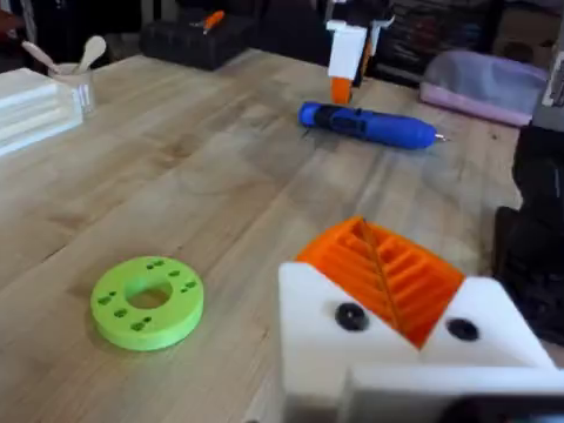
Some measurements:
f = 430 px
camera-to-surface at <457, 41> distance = 1882 mm
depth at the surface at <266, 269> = 424 mm
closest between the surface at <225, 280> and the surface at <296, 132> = the surface at <225, 280>
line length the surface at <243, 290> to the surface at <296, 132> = 361 mm
